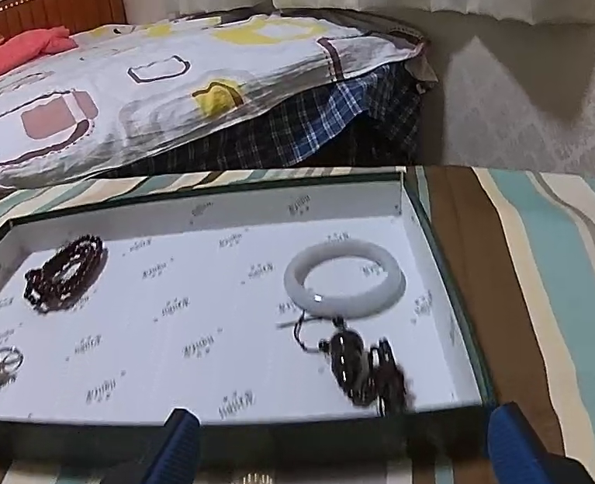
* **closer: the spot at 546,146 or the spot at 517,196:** The spot at 517,196
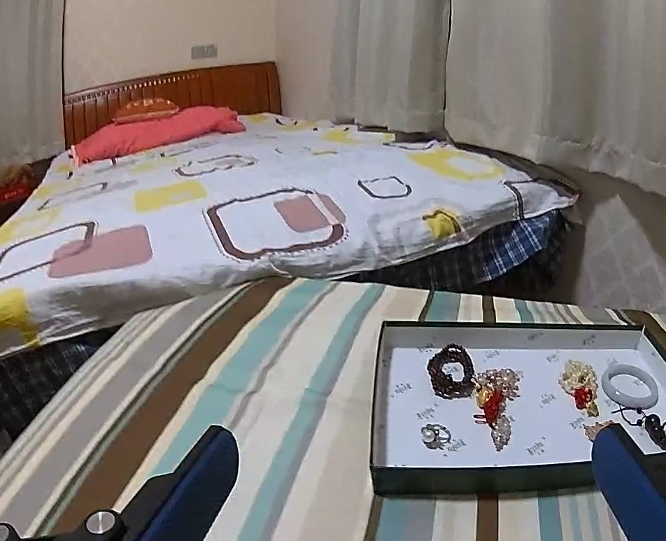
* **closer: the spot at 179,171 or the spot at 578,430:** The spot at 578,430
